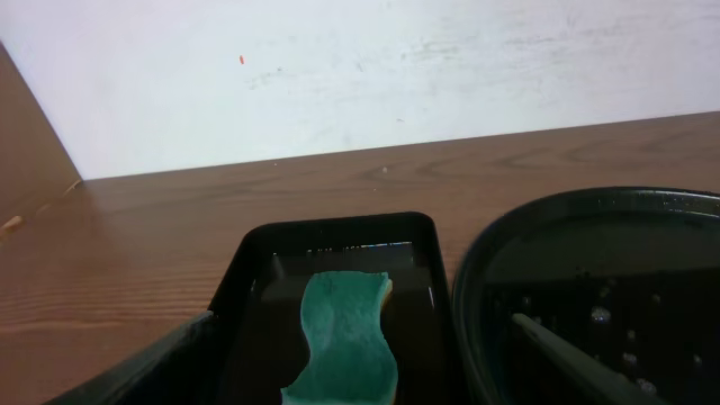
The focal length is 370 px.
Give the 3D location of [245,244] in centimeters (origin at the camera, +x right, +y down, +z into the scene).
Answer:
(-11.6, 4.1, 36.3)

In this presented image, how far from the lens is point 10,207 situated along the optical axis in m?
0.544

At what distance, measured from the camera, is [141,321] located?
1.105 ft

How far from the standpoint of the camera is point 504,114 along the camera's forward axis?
0.579 metres

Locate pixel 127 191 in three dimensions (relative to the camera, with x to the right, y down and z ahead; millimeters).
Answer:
(-384, -18, 592)

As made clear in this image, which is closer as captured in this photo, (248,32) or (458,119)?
(248,32)

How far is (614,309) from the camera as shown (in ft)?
0.913

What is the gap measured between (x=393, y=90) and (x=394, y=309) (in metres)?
0.361

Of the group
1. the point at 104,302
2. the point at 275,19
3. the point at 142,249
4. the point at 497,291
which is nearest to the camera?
the point at 497,291

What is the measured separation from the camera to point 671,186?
412mm

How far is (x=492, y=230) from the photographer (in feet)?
1.175

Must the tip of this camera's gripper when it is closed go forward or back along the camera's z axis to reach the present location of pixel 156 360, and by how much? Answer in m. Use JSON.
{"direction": "back", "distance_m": 0.026}

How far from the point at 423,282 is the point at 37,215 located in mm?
610

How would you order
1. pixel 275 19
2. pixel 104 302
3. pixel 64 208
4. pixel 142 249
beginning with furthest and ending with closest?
pixel 64 208 > pixel 275 19 > pixel 142 249 > pixel 104 302

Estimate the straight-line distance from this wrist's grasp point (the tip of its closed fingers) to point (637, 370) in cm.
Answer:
24.1

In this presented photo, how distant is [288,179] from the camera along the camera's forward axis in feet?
1.819

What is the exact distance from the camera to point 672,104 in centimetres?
57.8

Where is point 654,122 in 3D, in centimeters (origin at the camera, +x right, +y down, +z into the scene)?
(45.0, -12.5, 55.8)

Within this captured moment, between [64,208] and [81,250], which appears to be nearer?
[81,250]

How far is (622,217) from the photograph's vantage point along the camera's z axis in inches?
14.52

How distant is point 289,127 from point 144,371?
0.550 metres

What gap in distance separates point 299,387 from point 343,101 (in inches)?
17.06

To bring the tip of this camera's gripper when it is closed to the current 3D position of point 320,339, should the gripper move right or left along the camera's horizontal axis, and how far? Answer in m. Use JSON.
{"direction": "left", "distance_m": 0.030}

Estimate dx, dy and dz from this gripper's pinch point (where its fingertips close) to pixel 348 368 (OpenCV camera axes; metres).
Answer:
(-0.009, 0.074, 0.142)

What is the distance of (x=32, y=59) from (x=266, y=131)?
0.353 metres

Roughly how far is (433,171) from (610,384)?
1.524 feet

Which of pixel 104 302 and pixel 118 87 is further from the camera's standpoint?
pixel 118 87
